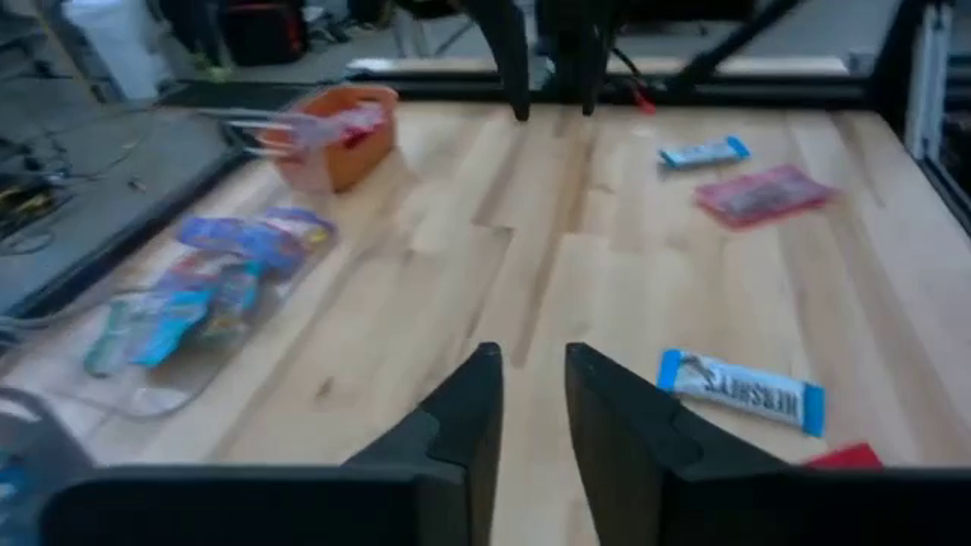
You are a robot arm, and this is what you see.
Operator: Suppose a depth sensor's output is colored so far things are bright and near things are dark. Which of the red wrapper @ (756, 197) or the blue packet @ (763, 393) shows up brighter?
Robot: the red wrapper
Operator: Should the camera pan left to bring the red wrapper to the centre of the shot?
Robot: no
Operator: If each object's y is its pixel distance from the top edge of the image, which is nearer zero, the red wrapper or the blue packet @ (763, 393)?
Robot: the red wrapper
